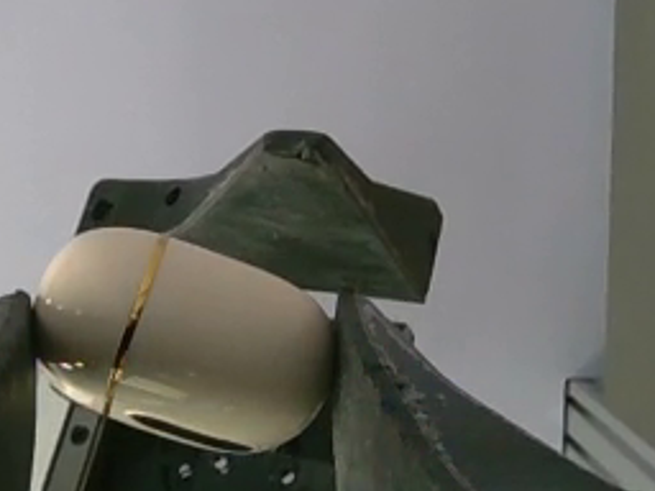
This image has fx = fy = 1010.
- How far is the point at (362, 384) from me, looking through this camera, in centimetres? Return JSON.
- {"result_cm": 12.0}
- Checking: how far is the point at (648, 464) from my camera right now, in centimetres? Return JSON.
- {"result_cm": 64.4}
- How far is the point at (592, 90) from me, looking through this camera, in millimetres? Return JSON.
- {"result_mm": 713}
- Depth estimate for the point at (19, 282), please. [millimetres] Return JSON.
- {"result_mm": 691}
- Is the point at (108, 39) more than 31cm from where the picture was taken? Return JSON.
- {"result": true}
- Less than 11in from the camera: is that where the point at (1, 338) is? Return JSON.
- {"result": true}
